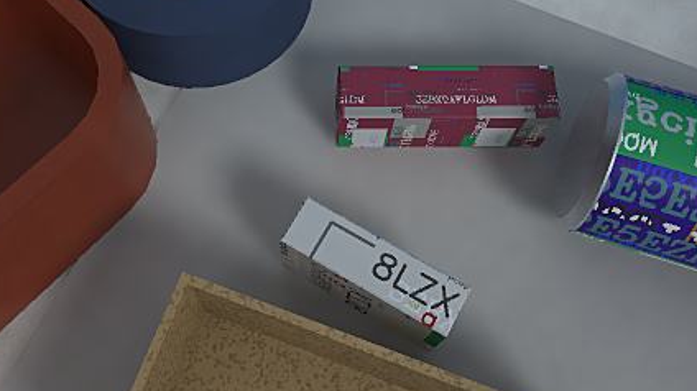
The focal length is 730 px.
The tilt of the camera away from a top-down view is 19°.
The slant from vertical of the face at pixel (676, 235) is 24°.
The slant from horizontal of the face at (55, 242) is 90°.
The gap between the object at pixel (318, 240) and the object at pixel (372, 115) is 4 cm.
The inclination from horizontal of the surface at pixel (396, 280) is 0°.
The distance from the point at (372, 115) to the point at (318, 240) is 6 cm.
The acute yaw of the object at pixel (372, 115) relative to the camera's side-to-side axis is 1°.
